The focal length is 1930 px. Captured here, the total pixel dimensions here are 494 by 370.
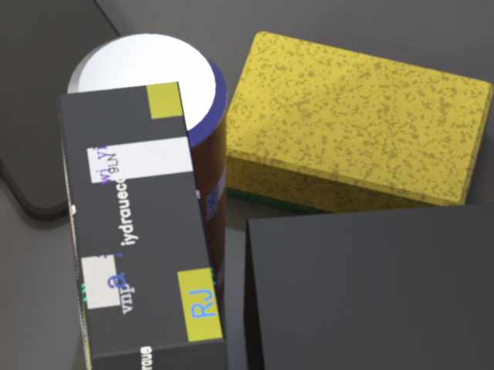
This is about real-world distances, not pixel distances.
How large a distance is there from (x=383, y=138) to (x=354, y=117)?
1.5 cm

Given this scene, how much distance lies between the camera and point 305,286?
0.671 m

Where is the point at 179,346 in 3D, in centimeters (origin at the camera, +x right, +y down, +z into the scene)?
(-1.9, 4.4, 53.0)

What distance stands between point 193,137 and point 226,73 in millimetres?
186

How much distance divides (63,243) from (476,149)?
166 mm

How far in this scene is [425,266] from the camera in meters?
0.676

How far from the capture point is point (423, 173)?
2.449ft

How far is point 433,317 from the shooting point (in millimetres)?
664

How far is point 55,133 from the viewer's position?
784 millimetres

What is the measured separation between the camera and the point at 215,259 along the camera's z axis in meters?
0.701

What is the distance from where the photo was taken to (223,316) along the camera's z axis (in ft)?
2.443

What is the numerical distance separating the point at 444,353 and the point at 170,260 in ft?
0.479

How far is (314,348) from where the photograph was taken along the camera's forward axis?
0.656m

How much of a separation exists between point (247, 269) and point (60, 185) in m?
0.107

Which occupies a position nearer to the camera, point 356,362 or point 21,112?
point 356,362

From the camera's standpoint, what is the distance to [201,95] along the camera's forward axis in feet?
2.091

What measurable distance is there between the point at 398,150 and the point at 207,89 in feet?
0.446

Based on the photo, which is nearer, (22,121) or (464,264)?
(464,264)

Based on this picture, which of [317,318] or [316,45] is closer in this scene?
[317,318]

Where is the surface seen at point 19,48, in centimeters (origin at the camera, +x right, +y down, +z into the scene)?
(-9.5, -5.7, 80.9)

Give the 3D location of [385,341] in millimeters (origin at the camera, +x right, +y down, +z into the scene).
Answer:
(47, 53, 659)
